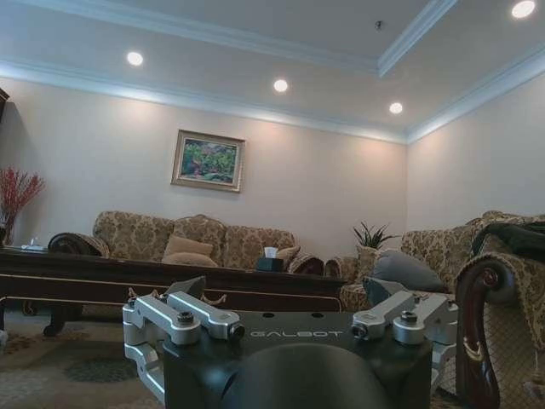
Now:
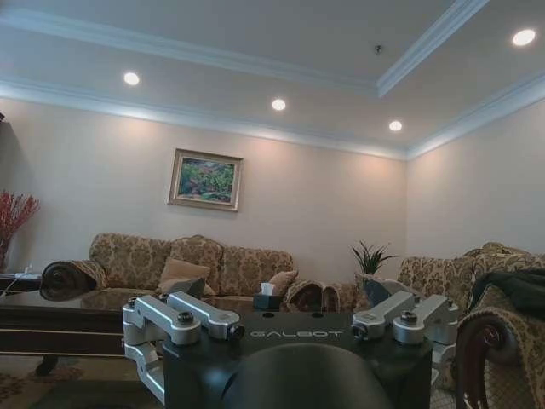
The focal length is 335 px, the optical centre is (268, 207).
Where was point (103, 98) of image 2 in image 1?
[106, 79]
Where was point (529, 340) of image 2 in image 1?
[526, 277]
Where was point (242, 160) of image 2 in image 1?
[244, 142]
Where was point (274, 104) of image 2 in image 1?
[276, 85]
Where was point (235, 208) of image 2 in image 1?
[237, 189]
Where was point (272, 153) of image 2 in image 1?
[274, 136]
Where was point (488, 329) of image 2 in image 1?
[487, 271]
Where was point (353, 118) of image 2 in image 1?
[354, 100]
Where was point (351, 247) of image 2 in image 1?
[352, 227]
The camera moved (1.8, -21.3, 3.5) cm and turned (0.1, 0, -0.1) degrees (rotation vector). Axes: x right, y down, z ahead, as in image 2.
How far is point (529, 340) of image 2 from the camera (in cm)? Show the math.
In image 1: (526, 277)
Lens distortion: small
Without the rotation = (526, 277) rotated by (-0.1, 0, 0.1) degrees = (526, 278)
Shift in y = 278 − 340 = -62 px
Pixels from centre = 278 − 207 = 71 px
Depth = (focal length × move down − pixels from centre × move ahead) ÷ shift = (335 × (-21.3) − 71 × 3.5) ÷ (-62) = (-7135.5 − 248.5) ÷ (-62) = -7384 ÷ (-62) = 119.1 cm
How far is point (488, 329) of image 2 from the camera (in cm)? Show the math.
In image 1: (487, 271)
Lens distortion: small
Without the rotation = (487, 271) rotated by (-0.1, 0, 0.1) degrees = (487, 272)
Shift in y = 272 − 329 = -57 px
Pixels from centre = 272 − 207 = 65 px
Depth = (focal length × move down − pixels from centre × move ahead) ÷ shift = (335 × (-21.3) − 65 × 3.5) ÷ (-57) = (-7135.5 − 227.5) ÷ (-57) = -7363 ÷ (-57) = 129.2 cm
